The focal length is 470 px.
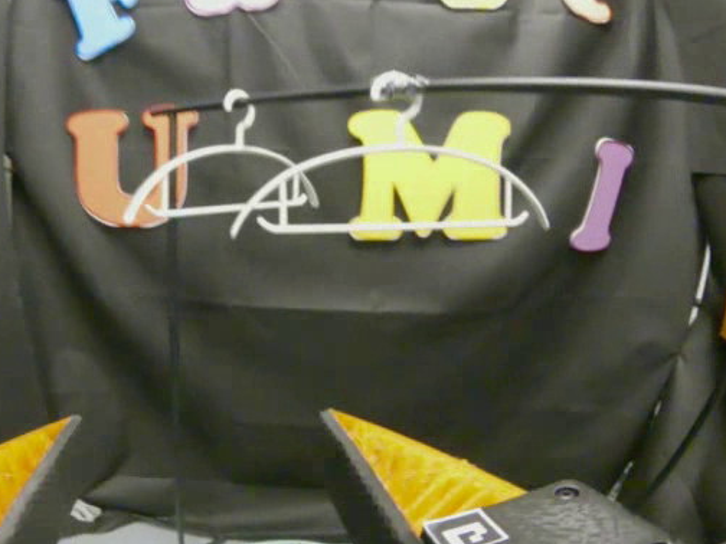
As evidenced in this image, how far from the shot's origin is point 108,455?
41.09 inches

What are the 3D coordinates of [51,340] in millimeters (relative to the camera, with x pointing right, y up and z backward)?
(-732, -213, -916)

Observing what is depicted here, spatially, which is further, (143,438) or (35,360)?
(143,438)

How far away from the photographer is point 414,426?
1.037 m

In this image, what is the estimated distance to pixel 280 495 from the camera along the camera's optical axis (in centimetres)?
112.3

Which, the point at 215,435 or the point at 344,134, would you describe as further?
the point at 215,435

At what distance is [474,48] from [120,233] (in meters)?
0.880

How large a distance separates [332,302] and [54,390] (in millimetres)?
742

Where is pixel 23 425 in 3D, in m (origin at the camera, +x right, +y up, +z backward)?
(-0.781, -0.470, -0.849)

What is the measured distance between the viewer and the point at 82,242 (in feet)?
2.852

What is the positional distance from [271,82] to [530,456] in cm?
119.2

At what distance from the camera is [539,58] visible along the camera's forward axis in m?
0.832

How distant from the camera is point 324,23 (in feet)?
2.593

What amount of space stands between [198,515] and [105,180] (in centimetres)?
108.0

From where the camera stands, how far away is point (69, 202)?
2.757 feet

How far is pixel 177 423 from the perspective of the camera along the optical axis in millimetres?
769

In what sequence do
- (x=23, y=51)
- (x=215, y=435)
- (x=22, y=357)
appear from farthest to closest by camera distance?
(x=215, y=435), (x=22, y=357), (x=23, y=51)

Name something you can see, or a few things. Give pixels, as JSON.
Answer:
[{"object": "black rail", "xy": [555, 87]}]
